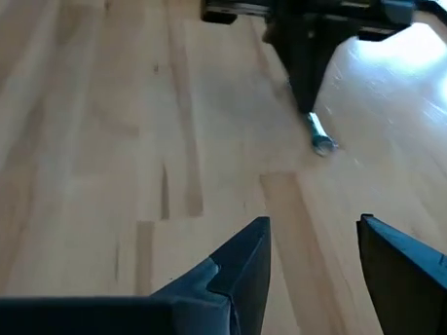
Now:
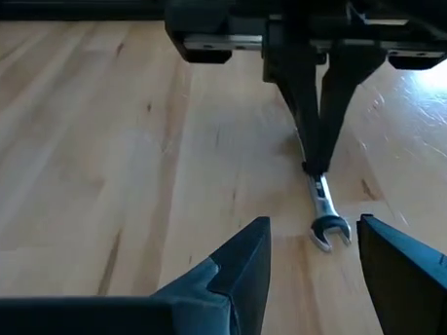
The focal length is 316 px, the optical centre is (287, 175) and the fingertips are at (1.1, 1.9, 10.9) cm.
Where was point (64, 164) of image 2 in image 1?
[100, 112]
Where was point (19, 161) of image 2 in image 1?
[59, 109]
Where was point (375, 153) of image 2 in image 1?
[337, 116]
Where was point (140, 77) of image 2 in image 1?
[138, 37]
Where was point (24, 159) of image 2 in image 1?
[63, 107]
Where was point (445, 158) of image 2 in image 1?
[385, 124]
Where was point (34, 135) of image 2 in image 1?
[62, 88]
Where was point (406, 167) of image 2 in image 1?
[359, 127]
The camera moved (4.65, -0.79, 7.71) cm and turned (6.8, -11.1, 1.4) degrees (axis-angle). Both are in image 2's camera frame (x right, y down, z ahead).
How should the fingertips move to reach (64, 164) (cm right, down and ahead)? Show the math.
Same point in image 1: (100, 112)
Lens distortion: small
With the camera's turn undone = (100, 112) rotated by (-6.8, 11.1, -1.4) degrees = (176, 158)
Disparity in x = 176 − 64 = 112 px
Pixels from centre = 176 − 287 = -111 px
Depth = (focal length × move right − pixels from centre × move ahead) / disparity = (316 × 4.65 − (-111) × 7.71) / 112 = (1469.4 − (-855.81)) / 112 = 2325.21 / 112 = 20.8 cm
Right of the camera ≈ -14.9 cm
Down from the camera ≈ -0.8 cm
Offset = (right, down, depth) − fingertips = (-14.9, -0.8, 20.8) − (1.1, 1.9, 10.9) = (-16.0, -2.7, 9.9) cm
Between the fingers? no
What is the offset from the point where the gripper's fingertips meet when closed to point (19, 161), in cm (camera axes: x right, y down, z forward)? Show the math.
Same point in image 1: (59, 109)
Lens distortion: small
With the camera's turn undone = (59, 109) rotated by (-6.8, 11.1, -1.4) degrees = (143, 157)
Disparity in x = 143 − 19 = 124 px
Pixels from centre = 143 − 287 = -144 px
Depth = (focal length × move right − pixels from centre × move ahead) / disparity = (316 × 4.65 − (-144) × 7.71) / 124 = (1469.4 − (-1110.24)) / 124 = 2579.64 / 124 = 20.8 cm
Right of the camera ≈ -17.9 cm
Down from the camera ≈ -1.0 cm
Offset = (right, down, depth) − fingertips = (-17.9, -1.0, 20.8) − (1.1, 1.9, 10.9) = (-19.0, -2.9, 9.9) cm
Between the fingers? no
